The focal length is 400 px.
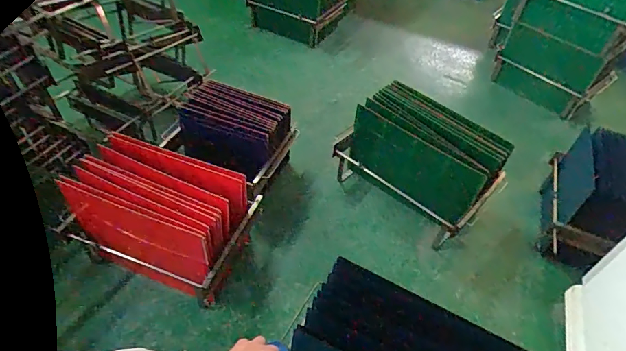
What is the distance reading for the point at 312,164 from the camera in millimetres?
2234

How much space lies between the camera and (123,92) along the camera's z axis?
214.8 centimetres

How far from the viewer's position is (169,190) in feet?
4.578

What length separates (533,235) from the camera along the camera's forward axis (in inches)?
71.42

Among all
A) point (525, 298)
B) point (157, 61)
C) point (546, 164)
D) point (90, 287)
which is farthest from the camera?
point (157, 61)

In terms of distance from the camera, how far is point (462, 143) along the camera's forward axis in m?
1.790

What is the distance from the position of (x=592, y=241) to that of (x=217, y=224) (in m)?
1.506

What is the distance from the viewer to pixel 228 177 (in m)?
1.400

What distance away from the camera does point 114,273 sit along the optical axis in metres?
1.471

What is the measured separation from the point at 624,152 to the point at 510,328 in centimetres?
91.9

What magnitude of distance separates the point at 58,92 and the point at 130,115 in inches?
14.15

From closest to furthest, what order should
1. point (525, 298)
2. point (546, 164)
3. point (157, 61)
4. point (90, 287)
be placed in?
point (90, 287), point (525, 298), point (546, 164), point (157, 61)

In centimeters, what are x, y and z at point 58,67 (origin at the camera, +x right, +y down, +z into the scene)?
(-120.8, -51.2, 191.6)

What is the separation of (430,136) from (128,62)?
4.951 ft

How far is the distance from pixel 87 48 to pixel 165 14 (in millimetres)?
477

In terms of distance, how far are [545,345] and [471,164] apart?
760 mm

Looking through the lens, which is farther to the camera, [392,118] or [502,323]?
[392,118]

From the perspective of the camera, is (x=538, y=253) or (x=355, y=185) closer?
(x=538, y=253)

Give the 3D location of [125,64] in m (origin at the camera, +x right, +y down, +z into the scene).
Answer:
(-0.935, -0.558, 2.022)

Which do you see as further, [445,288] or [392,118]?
[392,118]

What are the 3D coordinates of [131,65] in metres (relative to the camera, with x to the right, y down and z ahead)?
(-0.916, -0.556, 2.040)

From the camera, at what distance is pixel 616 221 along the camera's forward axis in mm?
1619

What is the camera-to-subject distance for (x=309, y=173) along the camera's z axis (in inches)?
87.03
